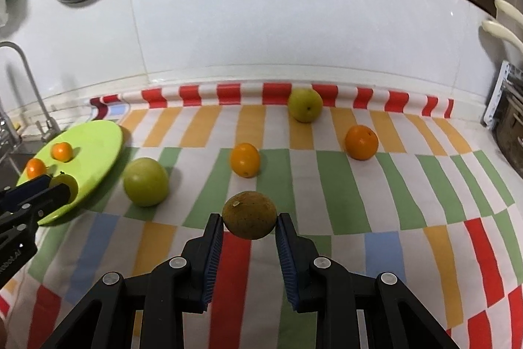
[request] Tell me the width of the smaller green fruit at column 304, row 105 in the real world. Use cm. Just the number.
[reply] 4.9
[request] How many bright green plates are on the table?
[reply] There is one bright green plate.
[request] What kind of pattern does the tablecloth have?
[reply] It has rows of colourful stripes in red, green, orange, blue and white.
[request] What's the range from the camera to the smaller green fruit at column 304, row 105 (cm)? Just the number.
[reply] 29.2
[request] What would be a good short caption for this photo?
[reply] Robot gripper holding a round fruit
